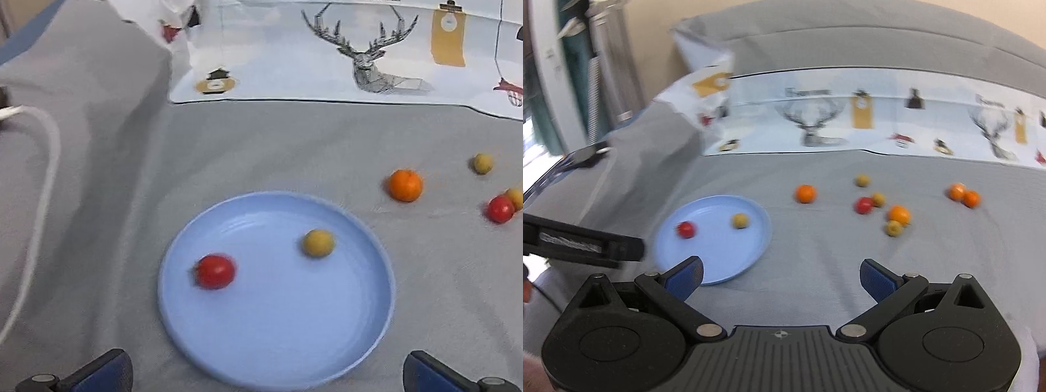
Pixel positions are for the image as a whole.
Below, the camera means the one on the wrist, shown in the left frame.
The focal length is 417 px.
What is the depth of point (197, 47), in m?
0.616
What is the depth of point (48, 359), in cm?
24.6
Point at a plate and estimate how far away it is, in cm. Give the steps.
Position in the image: (283, 359)
Opposite edges: (158, 291), (393, 291)
Size in the image = 393 - 158 = 235 px
True size ≈ 19.8 cm
Depth = focal length * true size / size in the image = 417 * 19.8 / 235 = 35.1 cm
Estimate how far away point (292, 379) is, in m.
0.313
